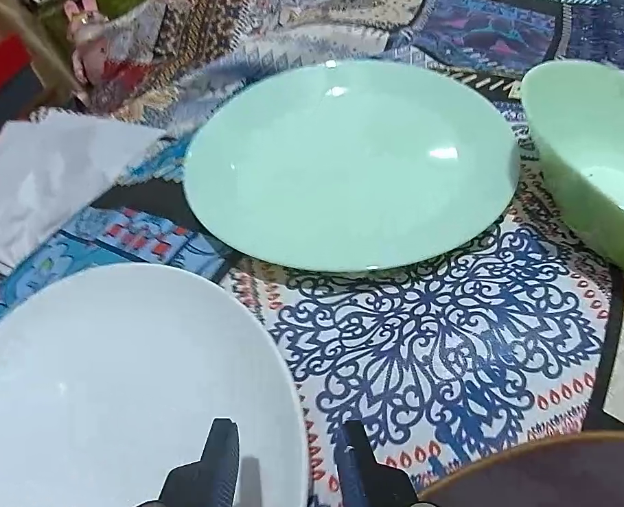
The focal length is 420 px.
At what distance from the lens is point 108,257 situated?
221 mm

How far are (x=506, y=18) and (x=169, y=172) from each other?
0.525 meters

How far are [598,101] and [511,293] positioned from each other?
0.141 m

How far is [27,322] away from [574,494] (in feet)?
0.823

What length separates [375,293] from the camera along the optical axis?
0.582 ft

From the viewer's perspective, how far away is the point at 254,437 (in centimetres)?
13.5

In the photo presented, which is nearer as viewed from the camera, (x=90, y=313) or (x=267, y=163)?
(x=90, y=313)

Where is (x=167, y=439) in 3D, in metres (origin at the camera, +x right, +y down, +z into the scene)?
(-0.057, 0.072, 0.149)

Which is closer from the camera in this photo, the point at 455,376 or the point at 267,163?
the point at 455,376

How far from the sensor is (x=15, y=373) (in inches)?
6.94

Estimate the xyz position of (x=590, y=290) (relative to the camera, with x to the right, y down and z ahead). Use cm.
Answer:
(11.1, 0.9, 14.4)

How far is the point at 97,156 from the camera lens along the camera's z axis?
1.700ft

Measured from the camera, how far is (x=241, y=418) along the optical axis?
14.1 cm

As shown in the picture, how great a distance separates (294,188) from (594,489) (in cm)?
19.4

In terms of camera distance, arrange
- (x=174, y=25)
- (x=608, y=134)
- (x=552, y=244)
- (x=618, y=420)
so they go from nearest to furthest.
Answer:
1. (x=618, y=420)
2. (x=552, y=244)
3. (x=608, y=134)
4. (x=174, y=25)

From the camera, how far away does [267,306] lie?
181mm

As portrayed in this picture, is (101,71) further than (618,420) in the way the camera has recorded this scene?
Yes

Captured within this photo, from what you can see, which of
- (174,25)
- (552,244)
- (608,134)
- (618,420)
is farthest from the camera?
(174,25)

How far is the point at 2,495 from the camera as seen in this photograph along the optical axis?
5.45 inches

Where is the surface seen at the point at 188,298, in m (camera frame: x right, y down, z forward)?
(-0.053, 0.018, 0.177)

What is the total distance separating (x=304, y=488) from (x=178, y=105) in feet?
1.668

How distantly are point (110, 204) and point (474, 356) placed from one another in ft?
0.828

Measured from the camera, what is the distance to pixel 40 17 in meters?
1.155
